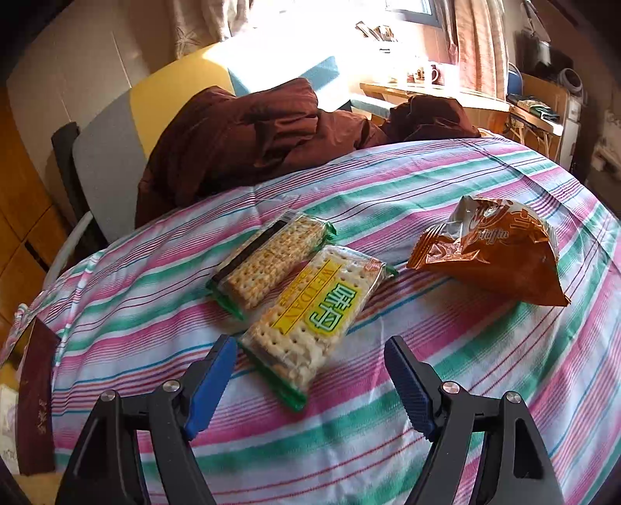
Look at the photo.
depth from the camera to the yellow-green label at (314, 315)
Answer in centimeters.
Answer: The yellow-green label at (314, 315) sits about 14 centimeters away.
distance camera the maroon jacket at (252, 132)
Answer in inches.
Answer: It's about 9 inches away.
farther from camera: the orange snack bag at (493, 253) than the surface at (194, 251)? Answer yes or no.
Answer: No.
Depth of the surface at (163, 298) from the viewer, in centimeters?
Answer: About 19 centimeters from the camera.
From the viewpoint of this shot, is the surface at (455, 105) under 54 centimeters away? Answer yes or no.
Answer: Yes.
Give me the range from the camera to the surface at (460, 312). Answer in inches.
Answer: 5 inches from the camera.
